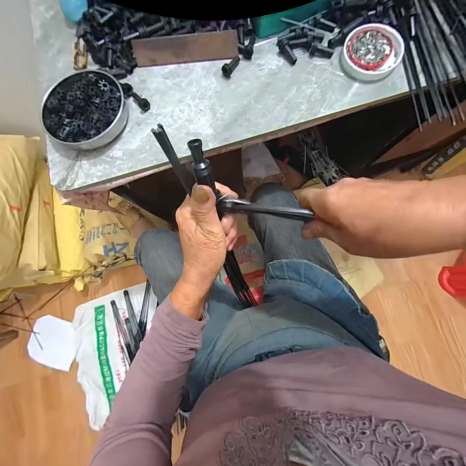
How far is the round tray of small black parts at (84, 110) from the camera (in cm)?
35.7
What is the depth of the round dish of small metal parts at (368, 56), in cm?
34.1
